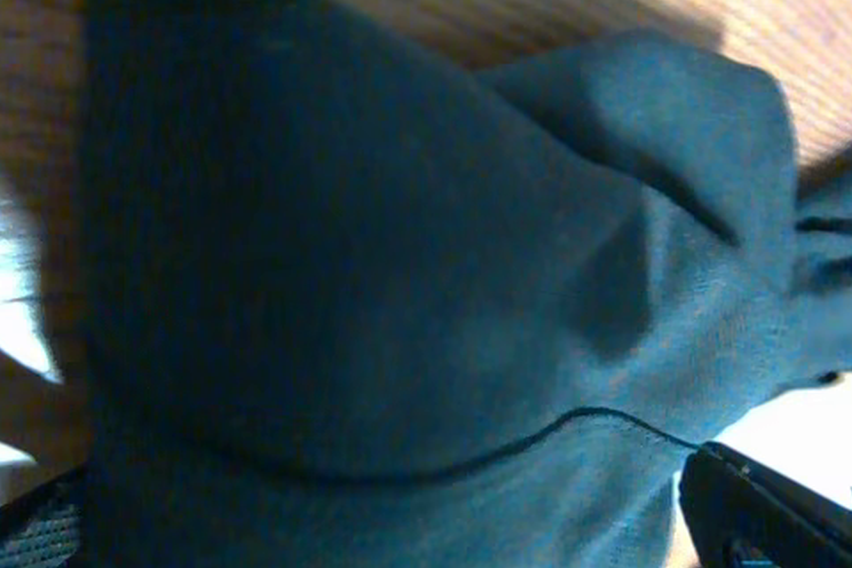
Left/right offset of the dark fabric at <432, 258> with respect to the end effector?
4 millimeters to the right.

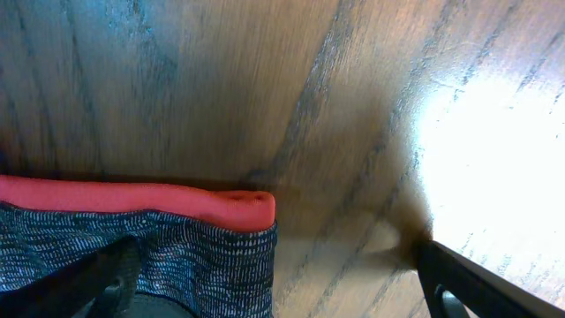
Left/right offset of the dark fabric at <207, 268> with respect to the end effector?
A. 22 millimeters to the right
B. 22 millimeters to the left
B.

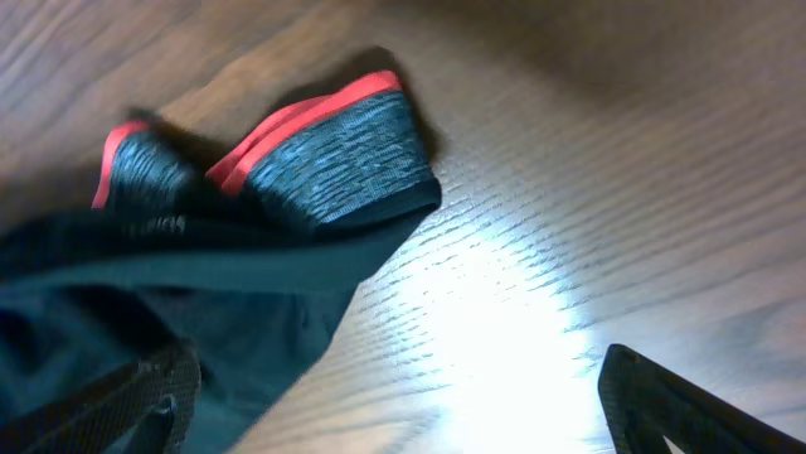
Left/right offset of the black garment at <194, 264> with respect to the end effector?
A. 82 millimeters to the left
B. 82 millimeters to the right
A.

